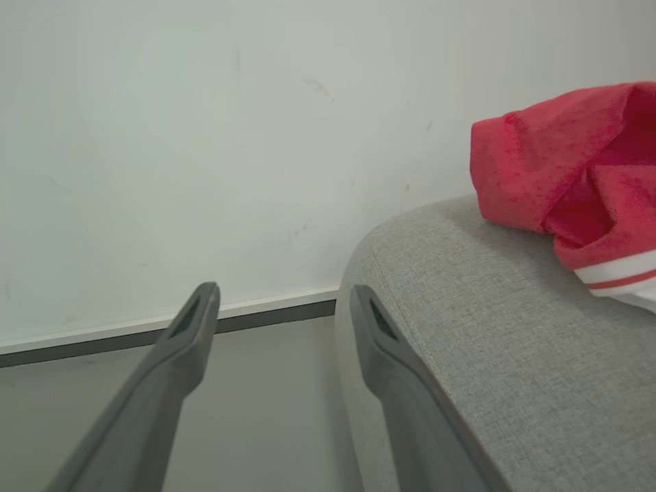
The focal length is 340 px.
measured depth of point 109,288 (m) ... 0.59
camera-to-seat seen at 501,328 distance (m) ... 0.20
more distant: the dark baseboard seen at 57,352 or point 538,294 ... dark baseboard seen at 57,352
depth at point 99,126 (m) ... 0.45
